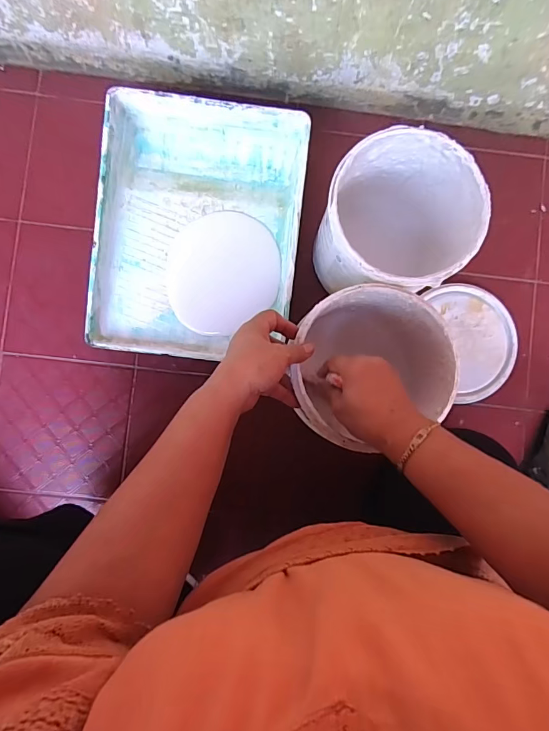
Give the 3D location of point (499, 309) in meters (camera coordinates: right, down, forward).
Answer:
(0.346, -0.086, 0.647)

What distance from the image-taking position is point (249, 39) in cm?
55.8

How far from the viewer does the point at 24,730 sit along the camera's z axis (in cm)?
17.2

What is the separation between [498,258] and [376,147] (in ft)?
0.974

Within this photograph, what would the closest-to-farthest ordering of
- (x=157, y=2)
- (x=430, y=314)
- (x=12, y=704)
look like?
(x=12, y=704) < (x=430, y=314) < (x=157, y=2)

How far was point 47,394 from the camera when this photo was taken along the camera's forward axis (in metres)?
0.634

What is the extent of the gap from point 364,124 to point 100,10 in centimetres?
39.3

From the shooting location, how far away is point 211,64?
603 mm

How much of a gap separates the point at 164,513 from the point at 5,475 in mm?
448

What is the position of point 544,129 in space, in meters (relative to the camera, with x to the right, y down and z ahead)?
(0.416, -0.363, 0.647)

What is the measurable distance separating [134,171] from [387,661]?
671 millimetres

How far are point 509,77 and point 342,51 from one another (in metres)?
0.228

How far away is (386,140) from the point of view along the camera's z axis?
0.487 metres

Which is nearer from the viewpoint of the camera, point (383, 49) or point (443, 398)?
point (443, 398)

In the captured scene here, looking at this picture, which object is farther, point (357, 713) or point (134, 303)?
point (134, 303)

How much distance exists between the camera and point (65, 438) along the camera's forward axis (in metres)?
0.631

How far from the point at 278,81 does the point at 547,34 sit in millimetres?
343

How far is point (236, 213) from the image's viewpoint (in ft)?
2.054

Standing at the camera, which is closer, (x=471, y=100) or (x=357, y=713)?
(x=357, y=713)

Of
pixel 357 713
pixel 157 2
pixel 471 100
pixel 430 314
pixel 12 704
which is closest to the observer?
pixel 357 713

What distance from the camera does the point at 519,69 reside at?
55.1 centimetres

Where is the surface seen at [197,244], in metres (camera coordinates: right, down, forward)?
(-0.113, -0.179, 0.623)

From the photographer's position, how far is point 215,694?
0.176m
